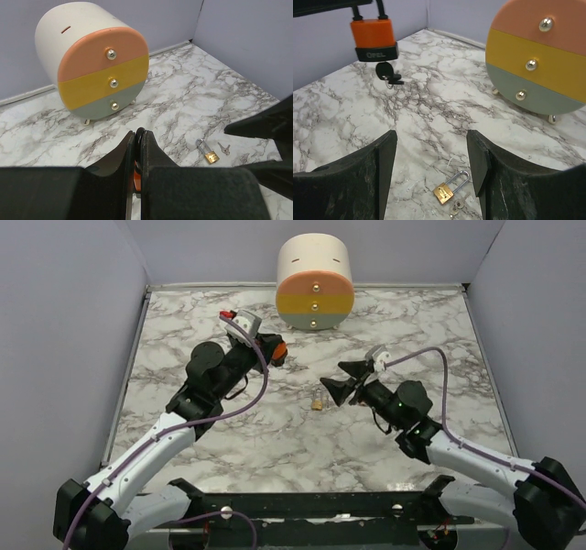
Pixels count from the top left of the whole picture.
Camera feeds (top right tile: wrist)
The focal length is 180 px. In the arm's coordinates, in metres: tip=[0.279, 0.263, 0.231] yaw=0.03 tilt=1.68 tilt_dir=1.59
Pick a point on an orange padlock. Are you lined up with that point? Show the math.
Orange padlock: at (373, 38)
Going straight down, the gripper lands at: (446, 213)
Offset right in the picture ~ -0.059 m
Offset up in the picture ~ 0.094 m
Picture right, in the arm's axes = (cos(yaw), sin(yaw)) = (cos(0.03), sin(0.03)) = (1.000, 0.030)
Picture up, in the arm's axes = (-sin(yaw), cos(yaw)) = (-0.030, 1.000)
Move = offset right * picture right + offset up * picture up = -0.059 * (1.000, 0.030) + 0.094 * (-0.030, 1.000) = (-0.062, 0.092) m
Target = tip + move = (0.279, 0.263) + (-0.062, 0.092) = (0.217, 0.355) m
Length of the move = sqrt((-0.062)**2 + 0.092**2) = 0.111 m
Lined up (within 0.02 m)? 0.111 >= 0.02, so no
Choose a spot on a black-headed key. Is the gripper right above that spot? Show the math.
Black-headed key: at (388, 73)
Going straight down, the gripper lands at: (446, 213)
Offset right in the picture ~ -0.057 m
Offset up in the picture ~ 0.099 m
Picture right, in the arm's axes = (cos(yaw), sin(yaw)) = (cos(0.03), sin(0.03)) = (1.000, 0.030)
Picture up, in the arm's axes = (-sin(yaw), cos(yaw)) = (-0.030, 1.000)
Move = offset right * picture right + offset up * picture up = -0.057 * (1.000, 0.030) + 0.099 * (-0.030, 1.000) = (-0.060, 0.097) m
Target = tip + move = (0.279, 0.263) + (-0.060, 0.097) = (0.219, 0.360) m
Length of the move = sqrt((-0.060)**2 + 0.097**2) = 0.114 m
Lined up (within 0.02 m)? 0.114 >= 0.02, so no
